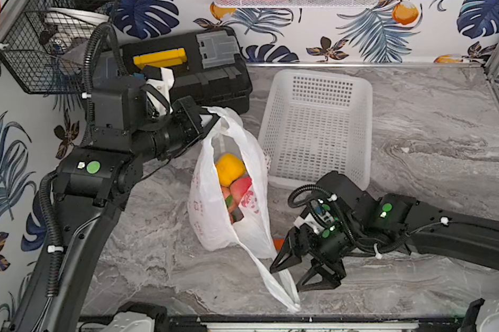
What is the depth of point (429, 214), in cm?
56.5
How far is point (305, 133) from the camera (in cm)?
106.9
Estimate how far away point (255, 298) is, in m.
0.821
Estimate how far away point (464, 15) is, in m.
1.129
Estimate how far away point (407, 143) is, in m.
1.066
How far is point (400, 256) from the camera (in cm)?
86.9
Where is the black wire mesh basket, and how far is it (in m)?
(56, 22), 0.804 m
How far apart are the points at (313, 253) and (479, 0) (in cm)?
84.6
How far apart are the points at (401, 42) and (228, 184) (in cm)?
70.1
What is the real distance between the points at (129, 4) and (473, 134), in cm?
101.0
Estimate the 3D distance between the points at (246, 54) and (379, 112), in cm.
44.9
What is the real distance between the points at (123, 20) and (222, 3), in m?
0.379
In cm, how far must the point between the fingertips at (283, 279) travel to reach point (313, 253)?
11.0
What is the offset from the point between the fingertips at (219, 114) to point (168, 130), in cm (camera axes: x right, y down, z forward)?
-5.6, 2.1, -11.4
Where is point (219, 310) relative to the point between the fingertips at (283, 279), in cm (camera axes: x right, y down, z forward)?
-13.1, 9.9, 8.5
